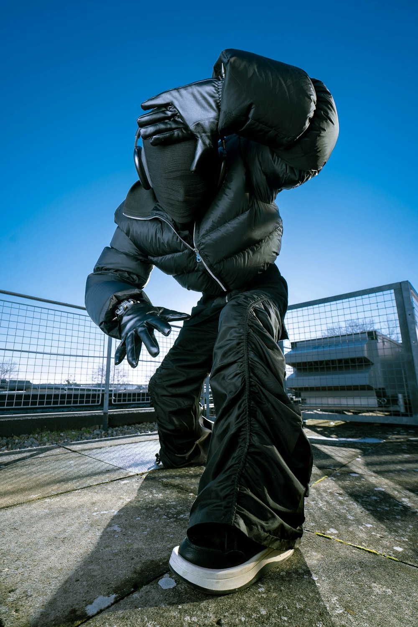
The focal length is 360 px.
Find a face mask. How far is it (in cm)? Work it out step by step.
Pixel: (180, 179)
Endpoints: (148, 140), (205, 210)
Size in the image = sqrt((205 - 148)**2 + (210 - 140)**2) = 90 px
Actual size ~ 21.2 cm
Depth = focal length * actual size / size in the image = 360 * 21.2 / 90 = 84.8 cm
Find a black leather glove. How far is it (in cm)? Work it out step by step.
Pixel: (184, 116)
Endpoints: (140, 132), (220, 103)
Size in the image = sqrt((220 - 140)**2 + (132 - 103)**2) = 85 px
Actual size ~ 18.1 cm
Depth = focal length * actual size / size in the image = 360 * 18.1 / 85 = 76.7 cm
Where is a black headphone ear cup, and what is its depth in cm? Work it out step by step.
Pixel: (140, 168)
Endpoints: (135, 146), (146, 189)
Size in the image = sqrt((146 - 135)**2 + (189 - 146)**2) = 44 px
Actual size ~ 11.0 cm
Depth = focal length * actual size / size in the image = 360 * 11.0 / 44 = 90.0 cm
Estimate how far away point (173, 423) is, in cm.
117.7
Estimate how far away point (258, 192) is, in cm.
95.3
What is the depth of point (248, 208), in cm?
93.5
